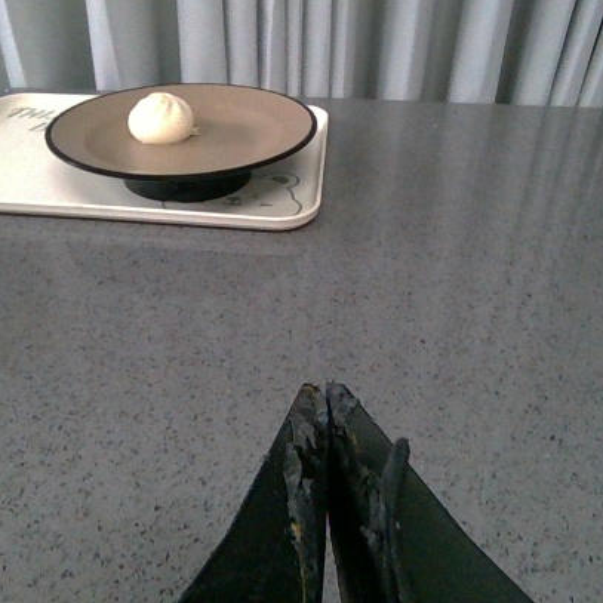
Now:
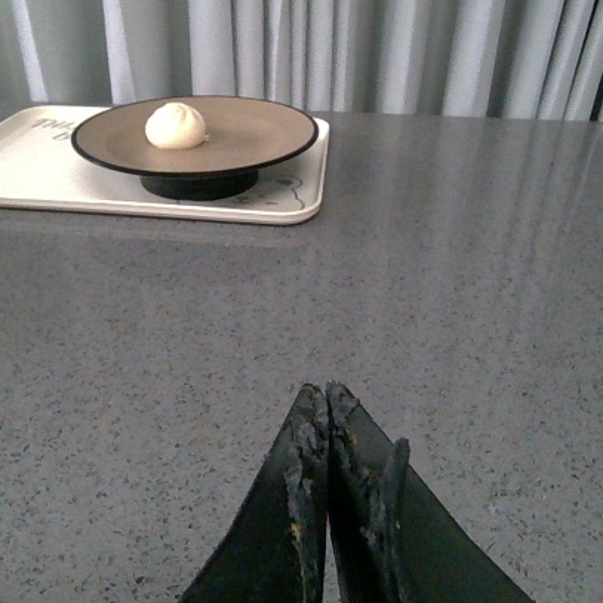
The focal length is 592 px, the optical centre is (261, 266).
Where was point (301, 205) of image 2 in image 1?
[298, 207]
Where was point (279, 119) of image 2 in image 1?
[274, 110]
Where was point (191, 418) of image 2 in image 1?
[174, 473]
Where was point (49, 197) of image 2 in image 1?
[22, 199]
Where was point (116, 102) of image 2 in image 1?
[99, 89]
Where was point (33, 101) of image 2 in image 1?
[11, 87]
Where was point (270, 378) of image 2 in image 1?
[264, 420]
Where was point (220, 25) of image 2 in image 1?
[209, 6]
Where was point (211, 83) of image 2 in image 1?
[201, 67]
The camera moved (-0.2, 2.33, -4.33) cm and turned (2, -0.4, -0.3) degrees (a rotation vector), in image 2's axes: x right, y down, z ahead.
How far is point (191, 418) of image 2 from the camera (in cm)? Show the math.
Match in image 1: (174, 473)
Lens distortion: small
Corrected for the turn = (174, 473) rotated by (-2, 0.4, 0.3) degrees = (176, 496)
Disparity in y = 496 − 418 = 78 px
Pixels from centre = 496 − 266 = 230 px
Depth = (focal length × move down − pixels from centre × move ahead) / disparity = (592 × 2.33 − 230 × (-4.33)) / 78 = (1379.36 − (-995.9)) / 78 = 2375.26 / 78 = 30.5 cm
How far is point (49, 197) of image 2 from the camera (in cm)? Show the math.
Match in image 1: (22, 199)
Lens distortion: small
Corrected for the turn = (22, 199) rotated by (-2, 0.4, 0.3) degrees = (28, 219)
Disparity in y = 219 − 197 = 22 px
Pixels from centre = 219 − 266 = -47 px
Depth = (focal length × move down − pixels from centre × move ahead) / disparity = (592 × 2.33 − (-47) × (-4.33)) / 22 = (1379.36 − 203.51) / 22 = 1175.85 / 22 = 53.4 cm
